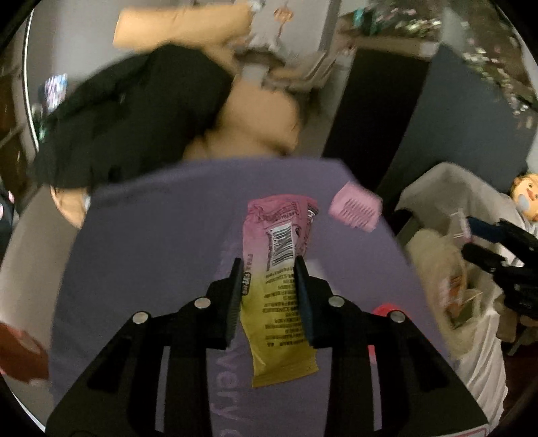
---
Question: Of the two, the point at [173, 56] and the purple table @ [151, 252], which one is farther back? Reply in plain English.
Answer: It would be the point at [173, 56].

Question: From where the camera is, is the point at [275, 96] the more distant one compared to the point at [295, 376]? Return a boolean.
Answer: True

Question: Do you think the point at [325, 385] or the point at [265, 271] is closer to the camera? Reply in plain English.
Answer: The point at [265, 271] sits closer.

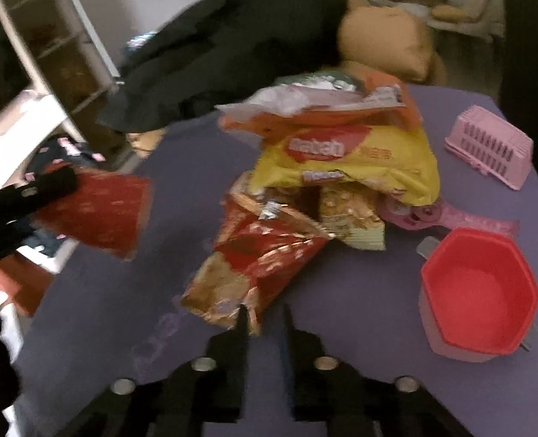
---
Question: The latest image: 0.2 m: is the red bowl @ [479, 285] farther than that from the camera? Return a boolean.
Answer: False

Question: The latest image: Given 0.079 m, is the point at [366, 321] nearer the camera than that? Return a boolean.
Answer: False

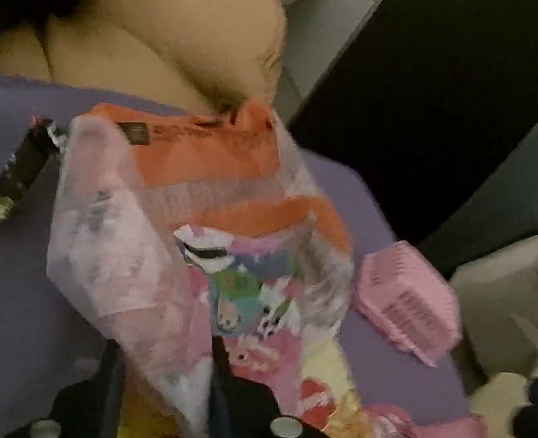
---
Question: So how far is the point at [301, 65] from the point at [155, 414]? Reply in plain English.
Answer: Around 2.730 m, point to point.

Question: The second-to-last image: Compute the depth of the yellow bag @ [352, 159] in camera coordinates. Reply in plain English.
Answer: The depth is 0.149 m.

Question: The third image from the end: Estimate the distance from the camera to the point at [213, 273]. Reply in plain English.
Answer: It's roughly 0.238 m from the lens.

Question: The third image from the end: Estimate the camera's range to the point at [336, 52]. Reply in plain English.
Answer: Close to 2.416 m.

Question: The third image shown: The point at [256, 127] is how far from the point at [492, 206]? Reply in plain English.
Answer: My estimate is 0.365 m.

